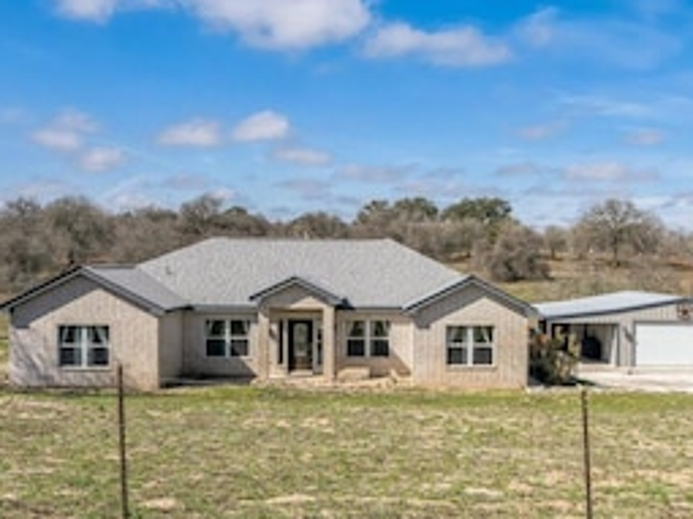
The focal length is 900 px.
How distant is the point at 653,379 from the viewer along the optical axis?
33385 millimetres

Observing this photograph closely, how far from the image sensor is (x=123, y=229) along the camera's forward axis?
269 ft

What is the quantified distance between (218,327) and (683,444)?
739 inches

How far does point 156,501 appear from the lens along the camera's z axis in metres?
12.5

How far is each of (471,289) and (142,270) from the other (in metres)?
12.7

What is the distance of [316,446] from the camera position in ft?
57.5

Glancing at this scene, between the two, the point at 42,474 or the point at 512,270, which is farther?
the point at 512,270

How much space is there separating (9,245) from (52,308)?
51057 millimetres

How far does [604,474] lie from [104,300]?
64.2 feet

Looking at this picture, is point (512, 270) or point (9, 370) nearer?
point (9, 370)

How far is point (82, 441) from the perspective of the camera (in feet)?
58.2

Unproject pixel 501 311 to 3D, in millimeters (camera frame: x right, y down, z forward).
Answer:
(5355, 1805, 30323)

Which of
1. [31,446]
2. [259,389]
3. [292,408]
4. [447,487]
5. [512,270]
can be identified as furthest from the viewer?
[512,270]

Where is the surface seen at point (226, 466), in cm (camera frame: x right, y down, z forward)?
(-191, 346, 1531)

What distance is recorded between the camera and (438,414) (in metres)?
23.1

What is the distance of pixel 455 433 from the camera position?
772 inches

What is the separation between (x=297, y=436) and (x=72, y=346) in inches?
534

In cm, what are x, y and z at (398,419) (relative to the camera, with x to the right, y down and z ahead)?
(131, 396, 2193)

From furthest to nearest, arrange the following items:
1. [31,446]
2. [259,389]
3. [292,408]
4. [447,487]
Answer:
[259,389]
[292,408]
[31,446]
[447,487]

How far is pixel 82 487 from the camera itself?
13325 millimetres

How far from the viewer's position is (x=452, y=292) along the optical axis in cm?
3029

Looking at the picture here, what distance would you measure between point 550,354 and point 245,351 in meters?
10.8

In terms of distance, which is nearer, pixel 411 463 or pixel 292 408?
pixel 411 463
